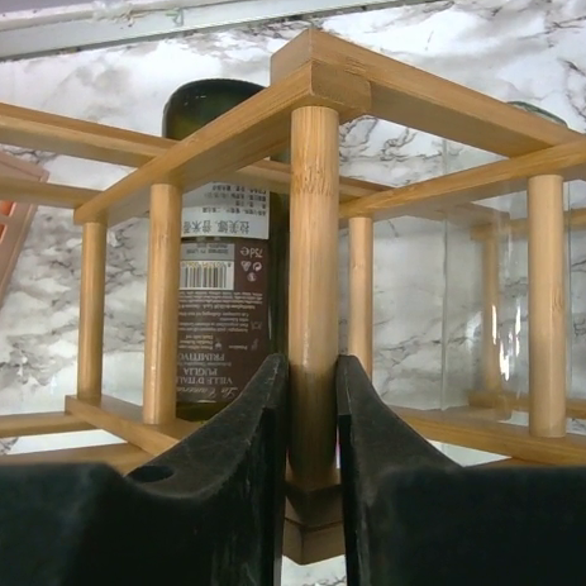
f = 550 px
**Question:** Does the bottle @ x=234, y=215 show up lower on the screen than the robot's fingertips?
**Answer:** no

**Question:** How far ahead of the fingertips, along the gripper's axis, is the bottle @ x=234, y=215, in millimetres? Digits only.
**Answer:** 121

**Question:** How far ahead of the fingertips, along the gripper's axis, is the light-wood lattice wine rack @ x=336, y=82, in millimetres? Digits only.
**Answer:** 49

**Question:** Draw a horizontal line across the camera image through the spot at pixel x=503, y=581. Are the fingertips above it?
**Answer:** yes

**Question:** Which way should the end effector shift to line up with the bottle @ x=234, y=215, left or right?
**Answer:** left

